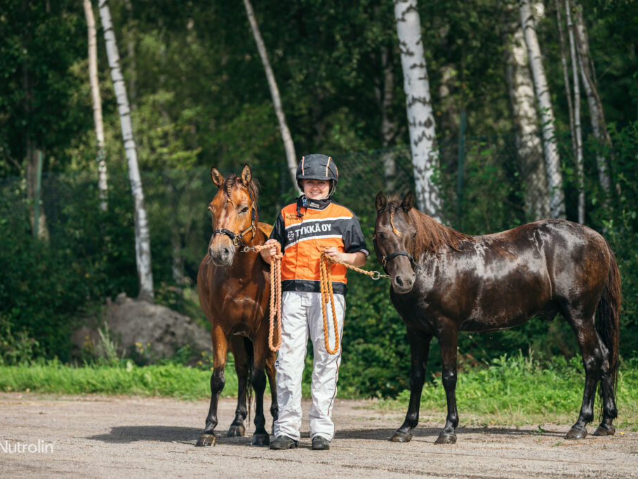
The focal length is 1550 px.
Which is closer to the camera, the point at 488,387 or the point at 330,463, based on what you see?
the point at 330,463

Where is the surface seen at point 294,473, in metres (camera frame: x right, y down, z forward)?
(-0.16, 1.56, 10.37)

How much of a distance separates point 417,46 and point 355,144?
63.5 feet

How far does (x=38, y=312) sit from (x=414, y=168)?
812 centimetres

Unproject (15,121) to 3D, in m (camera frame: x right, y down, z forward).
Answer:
(-7.08, -2.75, 36.29)

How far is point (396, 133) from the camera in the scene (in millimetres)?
40435

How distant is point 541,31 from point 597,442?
70.6 feet

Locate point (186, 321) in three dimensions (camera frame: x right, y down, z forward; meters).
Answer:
(-2.47, 1.52, 28.88)

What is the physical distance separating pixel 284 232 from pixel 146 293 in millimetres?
16957

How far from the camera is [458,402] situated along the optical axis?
57.6 feet

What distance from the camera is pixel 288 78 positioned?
4166 centimetres

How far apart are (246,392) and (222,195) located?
2.73m

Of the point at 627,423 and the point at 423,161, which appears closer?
the point at 627,423

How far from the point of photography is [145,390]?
72.7 feet

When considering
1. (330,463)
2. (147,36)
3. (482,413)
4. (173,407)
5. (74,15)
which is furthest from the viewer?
(147,36)

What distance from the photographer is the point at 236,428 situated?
1472cm

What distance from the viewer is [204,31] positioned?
42129mm

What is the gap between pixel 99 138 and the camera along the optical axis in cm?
3710

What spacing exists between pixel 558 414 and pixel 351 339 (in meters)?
6.51

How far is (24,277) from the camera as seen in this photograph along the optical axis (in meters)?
26.9

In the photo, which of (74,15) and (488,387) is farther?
(74,15)

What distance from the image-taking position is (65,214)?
3099cm

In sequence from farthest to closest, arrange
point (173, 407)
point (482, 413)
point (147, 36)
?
point (147, 36)
point (173, 407)
point (482, 413)
